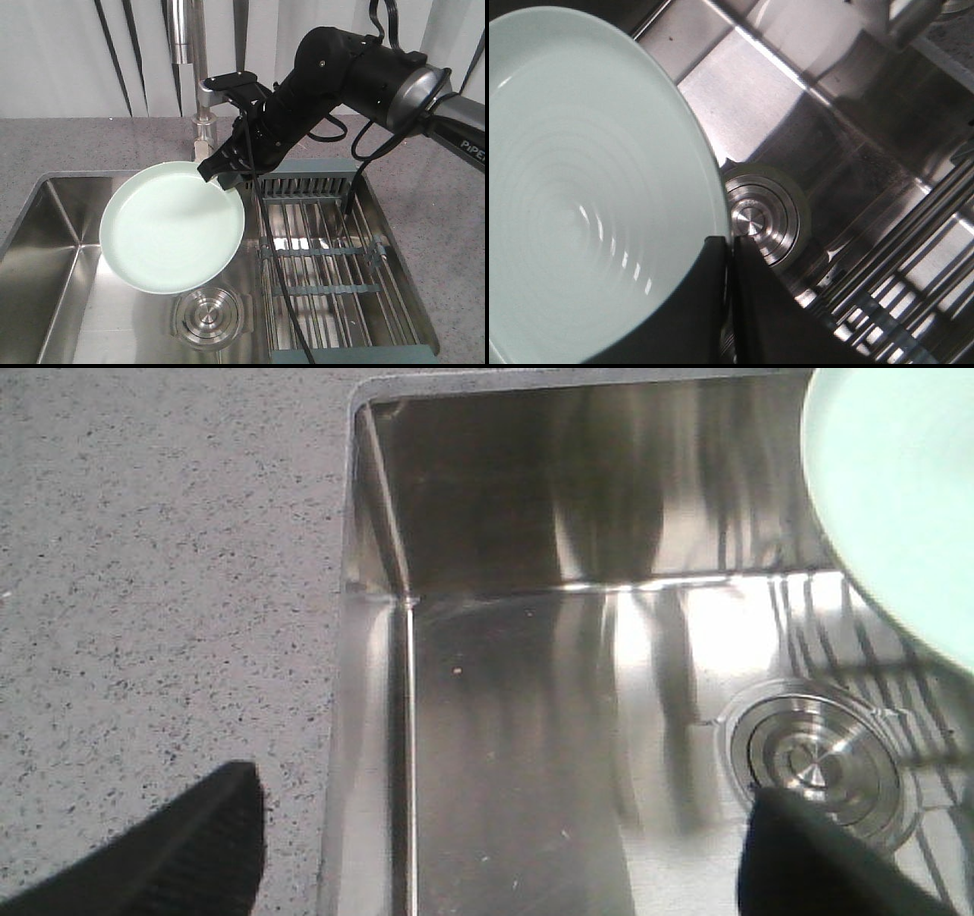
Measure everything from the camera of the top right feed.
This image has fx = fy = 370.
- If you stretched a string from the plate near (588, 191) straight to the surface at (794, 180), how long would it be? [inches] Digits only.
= 12.4
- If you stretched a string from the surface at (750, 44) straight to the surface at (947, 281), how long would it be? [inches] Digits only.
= 13.5
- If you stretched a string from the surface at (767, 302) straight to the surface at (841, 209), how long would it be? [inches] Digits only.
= 14.3
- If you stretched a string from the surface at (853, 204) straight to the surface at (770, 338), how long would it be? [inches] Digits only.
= 14.9
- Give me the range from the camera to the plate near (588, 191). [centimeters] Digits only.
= 15.3
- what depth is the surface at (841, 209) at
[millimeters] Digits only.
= 424
